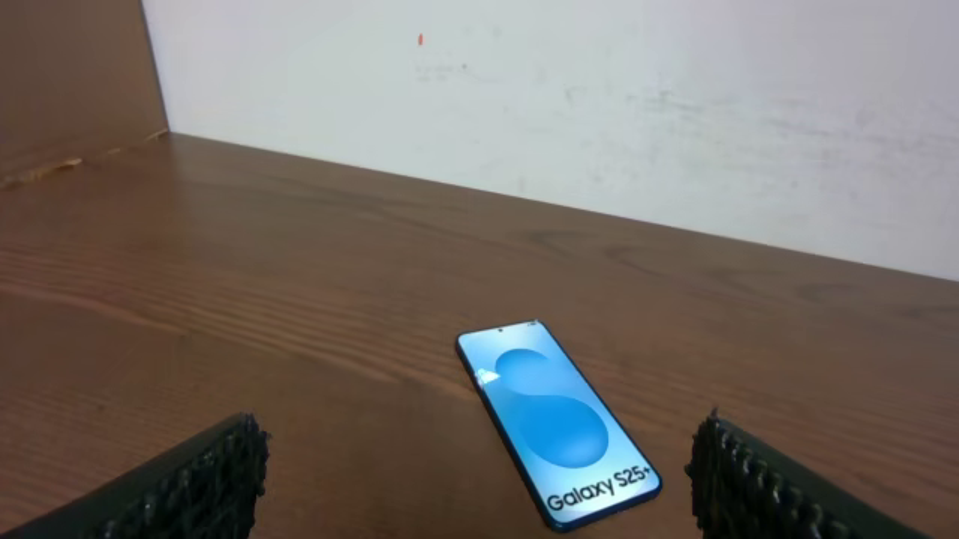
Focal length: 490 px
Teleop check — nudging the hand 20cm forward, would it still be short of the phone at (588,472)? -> Nope.
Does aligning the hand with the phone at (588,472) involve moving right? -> Yep.
